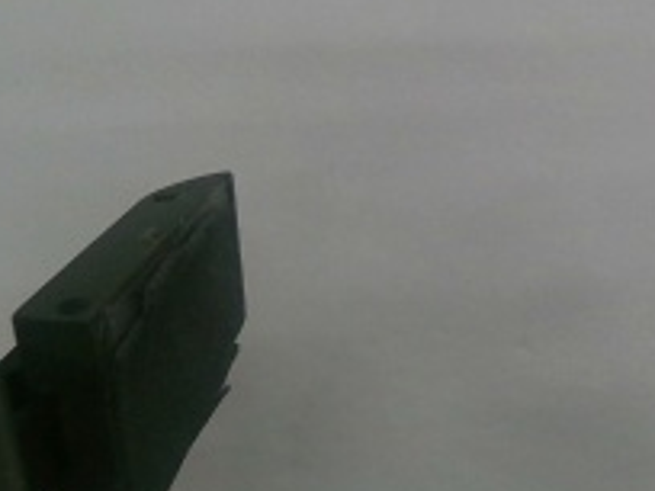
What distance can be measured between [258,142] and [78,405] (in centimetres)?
8.2

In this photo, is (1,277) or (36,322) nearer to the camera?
(36,322)

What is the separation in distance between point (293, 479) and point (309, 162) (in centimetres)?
6.1

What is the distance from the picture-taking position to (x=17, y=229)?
140mm

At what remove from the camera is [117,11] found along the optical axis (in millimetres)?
165

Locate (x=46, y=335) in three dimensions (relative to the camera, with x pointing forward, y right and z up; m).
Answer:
(0.074, -0.027, -0.009)

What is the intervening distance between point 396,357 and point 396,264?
0.018 metres

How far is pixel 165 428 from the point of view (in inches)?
3.33

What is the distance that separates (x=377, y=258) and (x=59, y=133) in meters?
0.070

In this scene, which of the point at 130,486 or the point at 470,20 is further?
the point at 470,20

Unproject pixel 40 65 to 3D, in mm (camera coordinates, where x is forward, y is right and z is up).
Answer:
(158, -61, 39)

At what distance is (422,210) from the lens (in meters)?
0.138

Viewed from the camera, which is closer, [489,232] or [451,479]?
[451,479]

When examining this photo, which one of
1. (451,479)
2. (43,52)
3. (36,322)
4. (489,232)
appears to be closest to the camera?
(36,322)

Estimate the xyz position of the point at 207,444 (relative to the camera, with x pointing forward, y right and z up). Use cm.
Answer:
(12.0, -1.9, -3.2)

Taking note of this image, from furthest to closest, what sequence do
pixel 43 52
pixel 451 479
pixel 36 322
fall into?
1. pixel 43 52
2. pixel 451 479
3. pixel 36 322

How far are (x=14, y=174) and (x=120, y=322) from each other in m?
0.084

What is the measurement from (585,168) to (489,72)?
0.032 meters

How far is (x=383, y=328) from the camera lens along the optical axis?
12.7cm

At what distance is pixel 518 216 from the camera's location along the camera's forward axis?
13.6cm

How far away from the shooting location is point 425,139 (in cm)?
14.6

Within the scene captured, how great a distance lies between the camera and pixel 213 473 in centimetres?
11.8

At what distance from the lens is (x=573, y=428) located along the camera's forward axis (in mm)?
117
